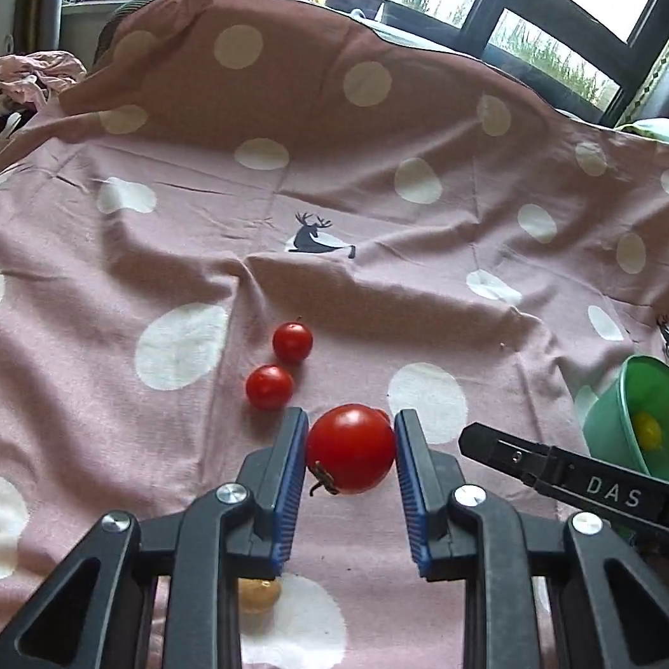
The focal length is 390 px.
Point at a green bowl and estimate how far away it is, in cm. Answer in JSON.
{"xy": [645, 385], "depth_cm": 31.6}
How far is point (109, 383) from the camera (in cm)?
19.8
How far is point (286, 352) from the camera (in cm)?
25.4
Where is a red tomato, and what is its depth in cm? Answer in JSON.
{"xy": [352, 445], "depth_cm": 11.4}
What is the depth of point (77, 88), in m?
0.34
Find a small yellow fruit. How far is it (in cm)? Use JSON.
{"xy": [645, 425], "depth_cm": 30.6}
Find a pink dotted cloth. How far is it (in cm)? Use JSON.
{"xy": [257, 163], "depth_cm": 41.7}
